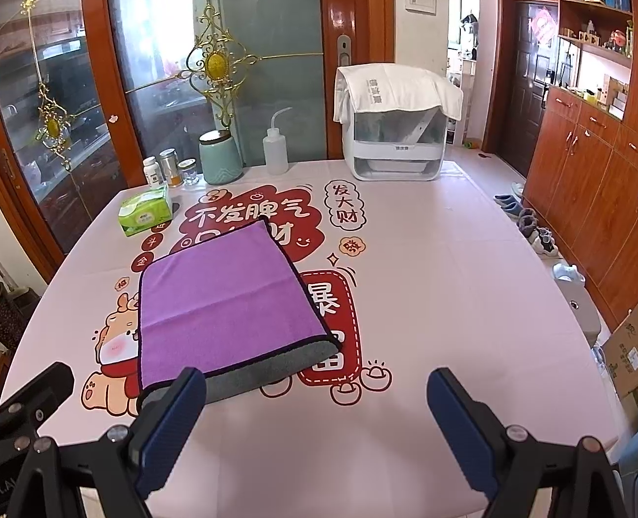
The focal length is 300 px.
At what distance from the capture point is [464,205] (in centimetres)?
67.4

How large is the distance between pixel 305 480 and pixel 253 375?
0.151m

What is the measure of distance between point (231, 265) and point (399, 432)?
39.7 centimetres

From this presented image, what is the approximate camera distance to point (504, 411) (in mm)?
310

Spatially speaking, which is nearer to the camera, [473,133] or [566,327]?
[566,327]

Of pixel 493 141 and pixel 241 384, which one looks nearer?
pixel 241 384

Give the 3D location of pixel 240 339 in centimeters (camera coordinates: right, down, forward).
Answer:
(-11.5, 11.6, 41.7)

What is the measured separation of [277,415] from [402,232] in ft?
1.398

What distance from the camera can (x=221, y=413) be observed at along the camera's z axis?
0.334 m

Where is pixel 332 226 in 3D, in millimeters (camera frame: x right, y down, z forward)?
(27, -67, 619)

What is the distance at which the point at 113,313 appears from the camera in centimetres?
46.4

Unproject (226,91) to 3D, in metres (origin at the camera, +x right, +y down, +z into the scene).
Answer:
(-0.259, -0.485, 0.739)

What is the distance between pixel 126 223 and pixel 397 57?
828 millimetres

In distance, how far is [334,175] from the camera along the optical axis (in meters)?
0.793

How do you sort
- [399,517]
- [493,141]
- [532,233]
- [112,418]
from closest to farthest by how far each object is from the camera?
[399,517]
[112,418]
[532,233]
[493,141]

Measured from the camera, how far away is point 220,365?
1.262ft

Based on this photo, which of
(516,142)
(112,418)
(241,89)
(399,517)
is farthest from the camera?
(516,142)

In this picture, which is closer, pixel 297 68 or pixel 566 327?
pixel 566 327

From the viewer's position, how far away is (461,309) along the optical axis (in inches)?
17.54

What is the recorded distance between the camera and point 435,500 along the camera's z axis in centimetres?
24.0

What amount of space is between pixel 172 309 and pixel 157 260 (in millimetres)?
156

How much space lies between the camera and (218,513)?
23.5 centimetres

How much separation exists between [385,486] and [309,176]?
72.3 cm
